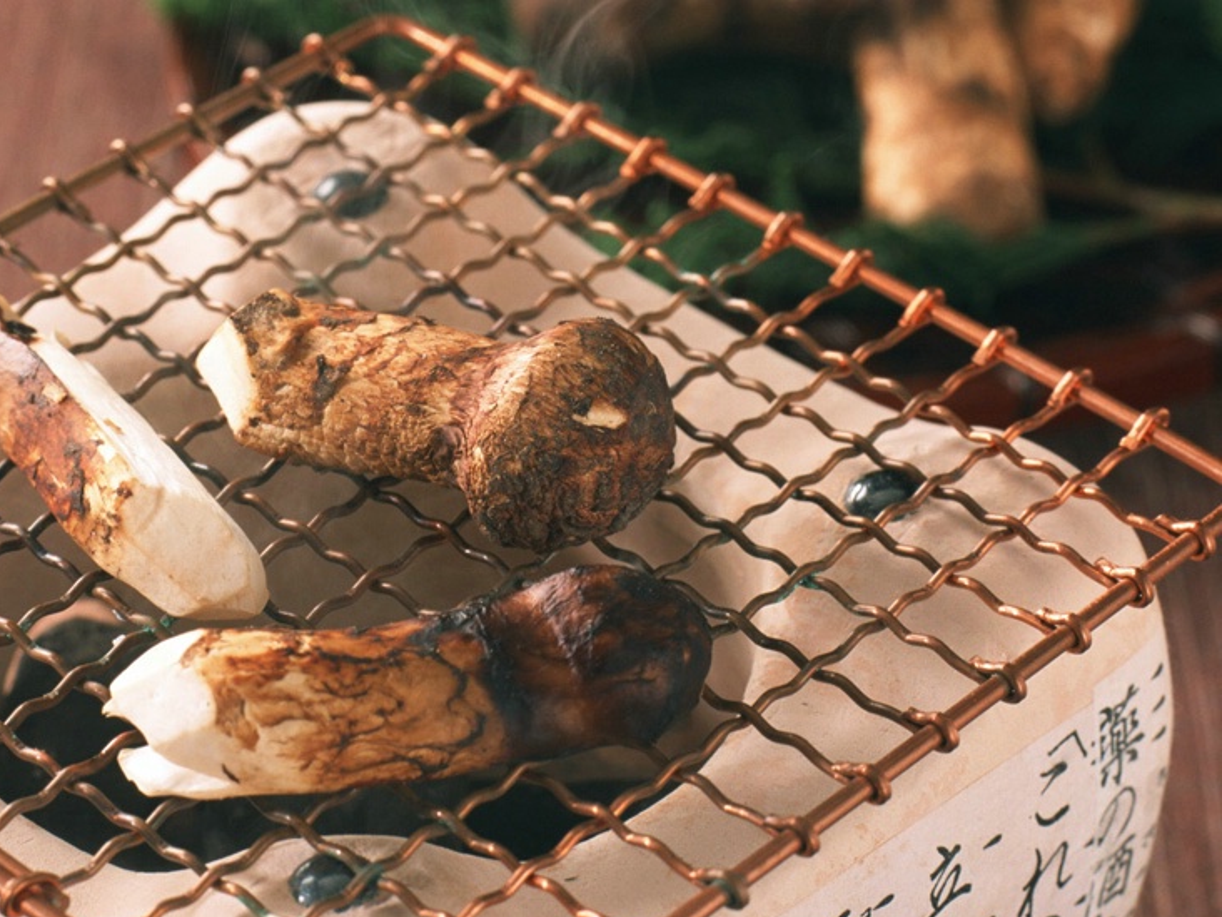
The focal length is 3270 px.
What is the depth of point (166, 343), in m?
0.525
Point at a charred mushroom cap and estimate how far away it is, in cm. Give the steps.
Position in the image: (593, 657)
Opposite edges: (488, 673), (710, 647)
Size in the image = √((710 - 488)² + (673 - 647)²) = 224 px
True size ≈ 3.0 cm
Distance = focal length × true size / size in the image = 3270 × 3.0 / 224 = 43.8 cm
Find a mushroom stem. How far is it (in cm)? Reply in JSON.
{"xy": [95, 461], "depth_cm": 45.7}
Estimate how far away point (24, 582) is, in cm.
53.0
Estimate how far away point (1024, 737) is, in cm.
46.0
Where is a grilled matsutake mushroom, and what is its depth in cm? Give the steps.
Position in the image: (414, 689)
Opposite edges: (111, 714), (706, 647)
Size in the image = √((706 - 111)² + (714 - 647)²) = 599 px
True size ≈ 7.9 cm
Distance = focal length × true size / size in the image = 3270 × 7.9 / 599 = 43.1 cm
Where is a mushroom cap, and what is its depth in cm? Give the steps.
Position in the image: (566, 436)
Opposite edges: (493, 538), (638, 339)
Size in the image = √((638 - 493)² + (538 - 339)²) = 246 px
True size ≈ 3.4 cm
Distance = focal length × true size / size in the image = 3270 × 3.4 / 246 = 45.2 cm
